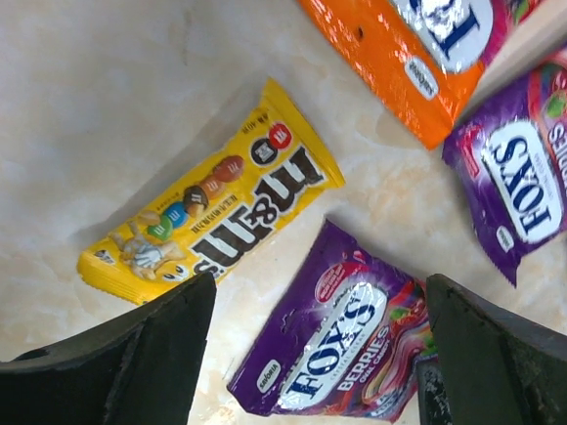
1. If you cut the picture in two and binned the half with the part of the chip bag seen at (422, 53), which half, right or left, did you bin?
right
2. If a robot misplaced the yellow packet seen at (252, 186) onto the purple packet seen at (339, 347)'s location, which direction in the image fixes it, left or right?
left
3. If the wrist camera rolled 180 degrees about its lens axis, on which side of the yellow packet seen at (252, 186) would the purple packet seen at (339, 347) appear, right or left?
left
4. Which side of the chip bag seen at (422, 53) do I nudge, right or left, so it ends up closer to the middle of the image?
right
